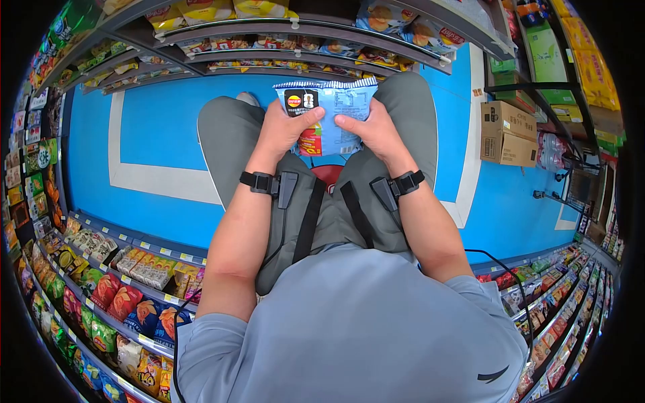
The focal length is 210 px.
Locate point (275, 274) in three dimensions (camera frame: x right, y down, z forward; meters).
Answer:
(-0.087, 0.168, 0.400)

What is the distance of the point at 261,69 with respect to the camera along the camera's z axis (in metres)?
0.759

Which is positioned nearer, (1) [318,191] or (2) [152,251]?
(1) [318,191]

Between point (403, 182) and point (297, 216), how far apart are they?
0.225 m

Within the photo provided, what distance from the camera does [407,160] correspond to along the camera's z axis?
345 mm

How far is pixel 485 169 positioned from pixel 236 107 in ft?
4.780

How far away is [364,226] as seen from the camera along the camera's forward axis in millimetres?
428

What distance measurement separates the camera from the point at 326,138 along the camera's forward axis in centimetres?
37.5

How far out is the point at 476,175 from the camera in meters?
1.077

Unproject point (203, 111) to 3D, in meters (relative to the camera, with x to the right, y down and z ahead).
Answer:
(-0.243, -0.173, 0.364)

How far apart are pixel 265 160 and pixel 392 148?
22.1cm

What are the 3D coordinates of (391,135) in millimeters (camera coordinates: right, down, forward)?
(128, -101, 334)

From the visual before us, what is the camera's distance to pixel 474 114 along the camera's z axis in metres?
0.966

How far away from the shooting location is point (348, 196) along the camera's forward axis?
48.3cm

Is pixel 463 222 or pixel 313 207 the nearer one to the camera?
pixel 313 207

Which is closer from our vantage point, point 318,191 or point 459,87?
point 318,191

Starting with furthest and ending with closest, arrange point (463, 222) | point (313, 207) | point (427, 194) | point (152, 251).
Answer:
point (463, 222) → point (152, 251) → point (313, 207) → point (427, 194)

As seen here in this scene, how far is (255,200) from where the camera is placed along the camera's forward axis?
34.4 centimetres

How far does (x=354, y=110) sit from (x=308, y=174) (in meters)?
0.236

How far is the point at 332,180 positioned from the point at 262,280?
1.095ft

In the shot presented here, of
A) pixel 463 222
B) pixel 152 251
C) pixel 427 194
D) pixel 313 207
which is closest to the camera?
pixel 427 194

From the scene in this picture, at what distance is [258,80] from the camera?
826 millimetres

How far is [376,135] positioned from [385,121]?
1.21 inches
